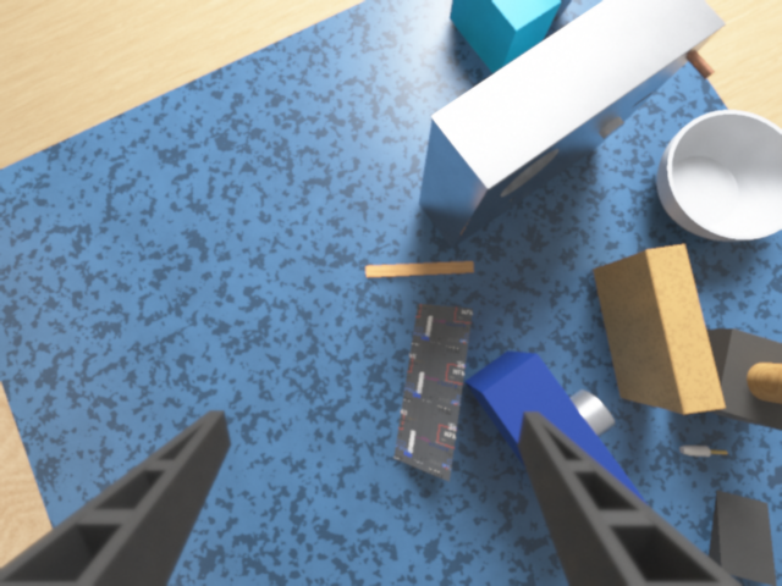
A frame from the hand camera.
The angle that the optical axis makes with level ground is 83°.
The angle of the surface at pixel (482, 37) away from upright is 0°.
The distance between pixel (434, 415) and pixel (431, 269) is 142 millimetres.
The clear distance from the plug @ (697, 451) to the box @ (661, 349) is 53 millimetres.
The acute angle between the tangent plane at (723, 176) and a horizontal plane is 1°.
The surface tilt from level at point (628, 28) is 0°.
